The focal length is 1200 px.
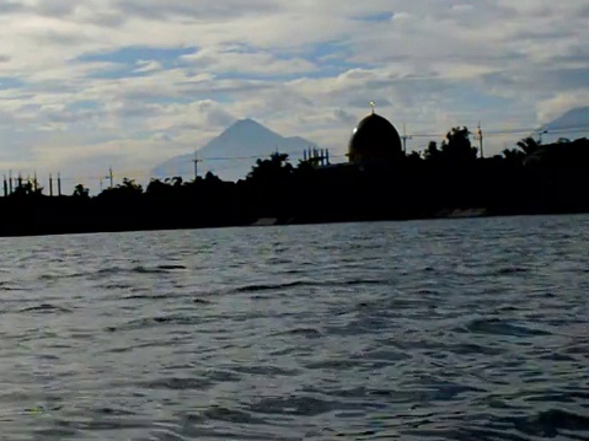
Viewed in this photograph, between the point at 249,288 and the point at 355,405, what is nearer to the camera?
the point at 355,405

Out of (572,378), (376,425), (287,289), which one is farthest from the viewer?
(287,289)

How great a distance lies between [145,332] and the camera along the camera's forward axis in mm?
21961

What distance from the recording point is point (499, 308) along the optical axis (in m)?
23.7

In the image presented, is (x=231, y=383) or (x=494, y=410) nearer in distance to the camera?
(x=494, y=410)

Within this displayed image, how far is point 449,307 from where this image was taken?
80.1 feet

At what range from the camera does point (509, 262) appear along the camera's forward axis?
40.8m

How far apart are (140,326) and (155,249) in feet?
169

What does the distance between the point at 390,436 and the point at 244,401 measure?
2.81 metres

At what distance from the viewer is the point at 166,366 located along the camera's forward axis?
17.0 m

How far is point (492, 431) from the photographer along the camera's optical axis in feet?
37.6

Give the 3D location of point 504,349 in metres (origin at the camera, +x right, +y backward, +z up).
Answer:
(2.95, -17.39, -1.82)

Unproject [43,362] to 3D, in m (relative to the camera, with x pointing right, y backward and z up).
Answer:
(-3.82, -18.02, -2.18)

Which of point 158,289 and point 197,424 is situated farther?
point 158,289

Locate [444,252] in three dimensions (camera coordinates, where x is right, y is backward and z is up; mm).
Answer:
(6225, -51163, -1328)

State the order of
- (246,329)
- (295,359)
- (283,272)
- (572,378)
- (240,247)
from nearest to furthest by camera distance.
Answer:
(572,378) < (295,359) < (246,329) < (283,272) < (240,247)

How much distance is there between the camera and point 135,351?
62.0ft

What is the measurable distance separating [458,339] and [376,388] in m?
4.75

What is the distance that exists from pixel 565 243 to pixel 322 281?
22138 mm

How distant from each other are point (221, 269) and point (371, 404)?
32287mm

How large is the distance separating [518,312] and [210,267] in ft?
85.5

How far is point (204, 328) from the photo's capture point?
22.3 m

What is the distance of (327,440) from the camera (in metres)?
11.4
